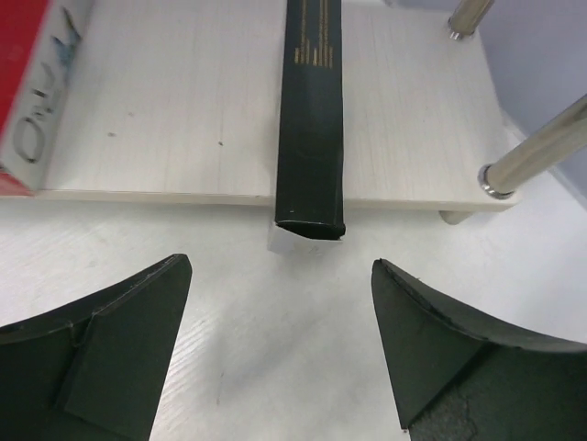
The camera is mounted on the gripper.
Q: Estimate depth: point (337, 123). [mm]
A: Roughly 214 mm.
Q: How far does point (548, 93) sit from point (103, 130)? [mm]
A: My estimate is 440 mm.
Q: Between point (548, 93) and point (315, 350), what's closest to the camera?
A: The nearer one is point (315, 350).
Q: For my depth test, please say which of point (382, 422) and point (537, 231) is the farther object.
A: Farther: point (537, 231)
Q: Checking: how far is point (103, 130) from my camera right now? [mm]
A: Its depth is about 247 mm.
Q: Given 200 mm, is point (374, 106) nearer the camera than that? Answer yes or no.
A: No.
